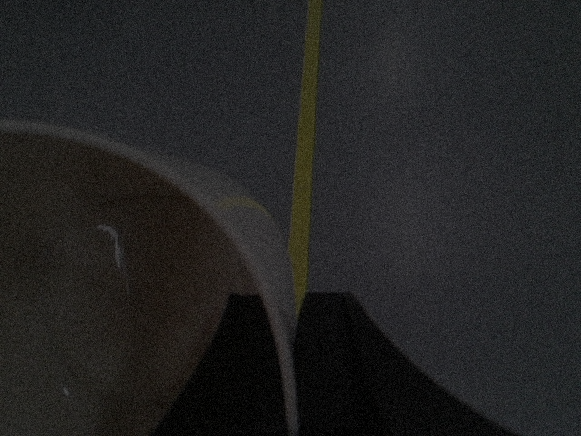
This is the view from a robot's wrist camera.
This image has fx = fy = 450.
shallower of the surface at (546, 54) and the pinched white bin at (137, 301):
The pinched white bin at (137, 301).
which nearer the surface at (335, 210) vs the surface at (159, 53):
The surface at (335, 210).
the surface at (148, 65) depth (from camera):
164 centimeters.
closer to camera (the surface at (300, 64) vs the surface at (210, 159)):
The surface at (210, 159).
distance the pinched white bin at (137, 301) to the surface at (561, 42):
190 centimeters.
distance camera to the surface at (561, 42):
164 centimeters.
